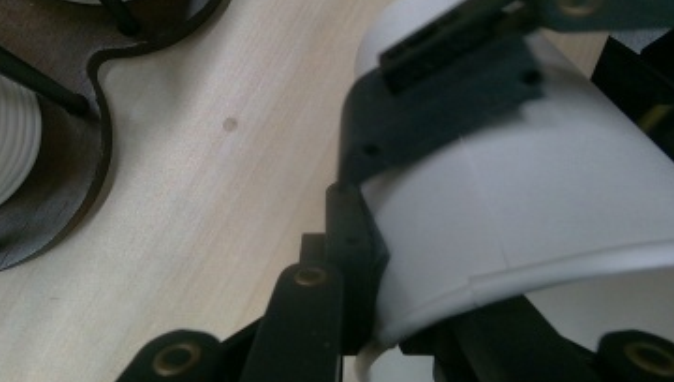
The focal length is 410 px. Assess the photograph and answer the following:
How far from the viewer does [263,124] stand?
17.8cm

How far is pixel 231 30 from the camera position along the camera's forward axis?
17.6 centimetres

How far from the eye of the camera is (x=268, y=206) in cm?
17.8

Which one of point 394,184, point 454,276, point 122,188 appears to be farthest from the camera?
point 122,188

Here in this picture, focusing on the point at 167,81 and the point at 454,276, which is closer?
the point at 454,276

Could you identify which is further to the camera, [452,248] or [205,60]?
[205,60]

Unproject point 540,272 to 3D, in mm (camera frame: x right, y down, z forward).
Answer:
(30, 12, 60)

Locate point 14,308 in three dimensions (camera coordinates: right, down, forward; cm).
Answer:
(-12.7, 4.6, 15.7)

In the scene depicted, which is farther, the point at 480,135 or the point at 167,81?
the point at 167,81

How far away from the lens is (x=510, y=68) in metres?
0.076

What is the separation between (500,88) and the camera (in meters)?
0.077

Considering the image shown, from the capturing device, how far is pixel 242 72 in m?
0.176

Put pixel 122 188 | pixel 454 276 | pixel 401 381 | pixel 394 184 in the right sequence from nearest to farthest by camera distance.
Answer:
pixel 454 276
pixel 394 184
pixel 401 381
pixel 122 188

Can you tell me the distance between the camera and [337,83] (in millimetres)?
185

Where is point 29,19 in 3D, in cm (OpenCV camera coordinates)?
(-11.7, -6.5, 15.0)

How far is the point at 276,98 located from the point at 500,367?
15.0 cm

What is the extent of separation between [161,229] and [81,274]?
1.40 inches

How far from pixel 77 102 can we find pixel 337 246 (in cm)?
12.5

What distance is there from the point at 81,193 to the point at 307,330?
135mm

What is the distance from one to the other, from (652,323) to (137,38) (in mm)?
194

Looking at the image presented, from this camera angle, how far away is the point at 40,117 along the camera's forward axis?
0.147 m

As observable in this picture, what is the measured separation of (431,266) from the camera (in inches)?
2.75

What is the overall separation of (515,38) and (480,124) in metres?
0.017
